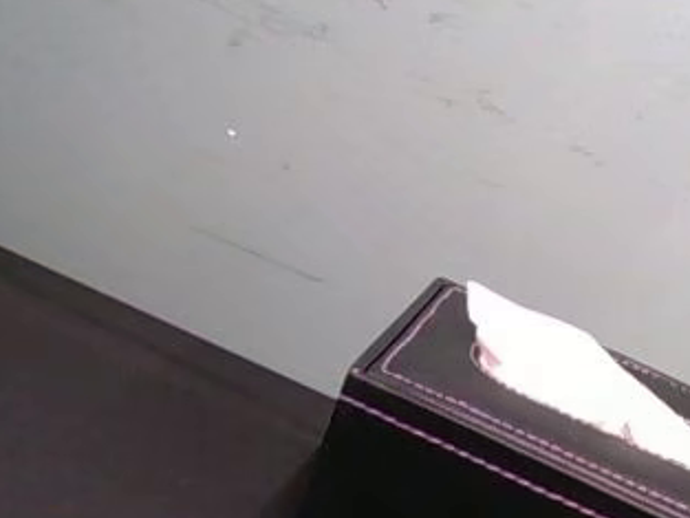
[request] Work out how far the box located at x=596, y=499 is from the camera's viewpoint.
[reply] I'd estimate 26.7 centimetres.
[request] More than 70 centimetres between the camera and pixel x=184, y=514?
[reply] No
[request] What's the z-distance of pixel x=248, y=84 from the camera?
[reply] 71.3 centimetres.
